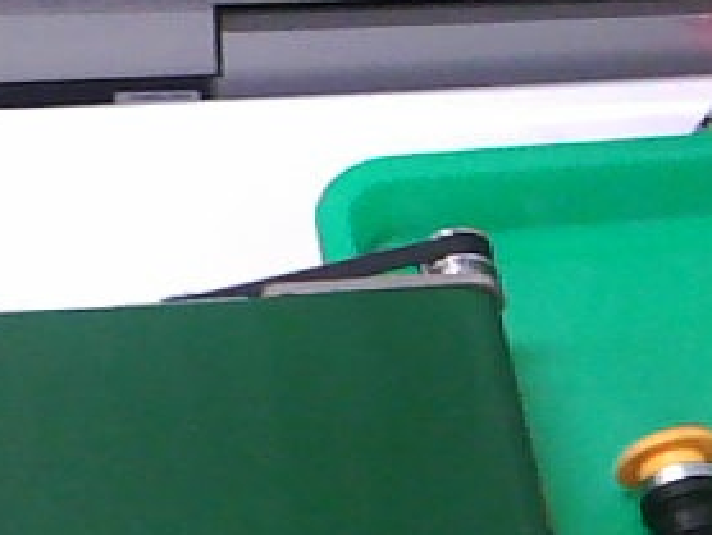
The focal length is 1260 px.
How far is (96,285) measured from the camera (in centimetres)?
49.5

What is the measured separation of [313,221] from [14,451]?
0.549 ft

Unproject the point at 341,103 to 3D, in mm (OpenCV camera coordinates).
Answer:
(-7, -75, 583)

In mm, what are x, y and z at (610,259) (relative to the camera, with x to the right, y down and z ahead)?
(104, -3, 520)

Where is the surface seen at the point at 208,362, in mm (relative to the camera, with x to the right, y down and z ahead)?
(-45, 29, 386)

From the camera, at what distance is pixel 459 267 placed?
0.420 metres

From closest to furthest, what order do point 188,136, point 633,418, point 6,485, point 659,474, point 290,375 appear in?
point 6,485
point 290,375
point 659,474
point 633,418
point 188,136

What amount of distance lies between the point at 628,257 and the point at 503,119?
0.319 feet

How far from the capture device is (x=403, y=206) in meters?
0.511

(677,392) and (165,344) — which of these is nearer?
(165,344)

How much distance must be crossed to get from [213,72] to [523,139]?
5.64 inches

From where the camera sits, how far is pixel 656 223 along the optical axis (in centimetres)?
53.4

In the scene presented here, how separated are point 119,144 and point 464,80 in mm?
164

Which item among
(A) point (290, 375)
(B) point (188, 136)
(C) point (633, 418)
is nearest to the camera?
(A) point (290, 375)

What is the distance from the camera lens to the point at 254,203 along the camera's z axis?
534 millimetres

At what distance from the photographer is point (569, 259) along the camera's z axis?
0.518 m

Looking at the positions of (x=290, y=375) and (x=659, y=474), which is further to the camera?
(x=659, y=474)

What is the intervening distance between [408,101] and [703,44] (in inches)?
5.53

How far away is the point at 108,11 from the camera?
0.539 m

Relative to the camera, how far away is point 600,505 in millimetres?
436

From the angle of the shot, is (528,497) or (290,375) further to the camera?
(290,375)

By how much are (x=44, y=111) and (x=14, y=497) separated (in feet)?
0.853

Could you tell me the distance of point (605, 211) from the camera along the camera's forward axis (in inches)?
20.80
